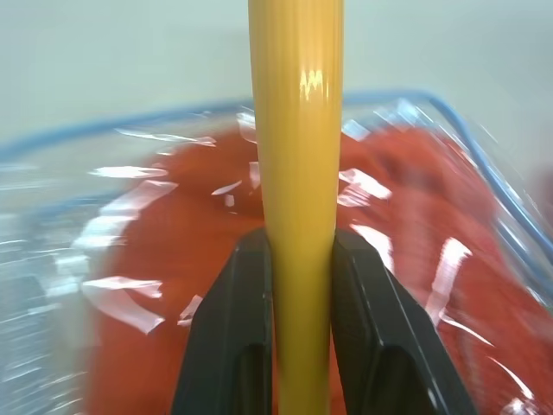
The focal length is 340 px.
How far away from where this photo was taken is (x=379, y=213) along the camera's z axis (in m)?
0.165

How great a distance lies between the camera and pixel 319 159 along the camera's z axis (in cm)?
7.8

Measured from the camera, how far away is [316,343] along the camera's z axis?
0.277 feet

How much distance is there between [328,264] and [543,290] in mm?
130

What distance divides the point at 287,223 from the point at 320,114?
2.6cm

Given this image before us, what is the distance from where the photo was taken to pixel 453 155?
0.615 feet

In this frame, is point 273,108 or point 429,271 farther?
point 429,271

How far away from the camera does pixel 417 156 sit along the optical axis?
0.182m

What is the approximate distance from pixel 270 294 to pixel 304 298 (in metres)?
0.019

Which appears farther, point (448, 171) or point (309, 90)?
point (448, 171)

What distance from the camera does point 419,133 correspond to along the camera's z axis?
0.194m

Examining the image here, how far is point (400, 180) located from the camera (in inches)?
6.81

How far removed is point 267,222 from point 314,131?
0.025 meters

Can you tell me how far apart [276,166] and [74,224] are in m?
0.151

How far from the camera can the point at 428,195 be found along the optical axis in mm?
168

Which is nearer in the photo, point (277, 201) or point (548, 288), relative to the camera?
point (277, 201)

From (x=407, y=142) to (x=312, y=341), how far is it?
0.466 ft

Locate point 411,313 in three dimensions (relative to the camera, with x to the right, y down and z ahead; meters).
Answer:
(0.025, 0.019, 0.062)

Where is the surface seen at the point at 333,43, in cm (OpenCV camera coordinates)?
(1.3, -3.7, 7.5)

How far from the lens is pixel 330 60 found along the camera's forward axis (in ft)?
0.246

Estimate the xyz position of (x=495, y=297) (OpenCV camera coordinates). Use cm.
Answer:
(9.5, 3.8, 14.5)
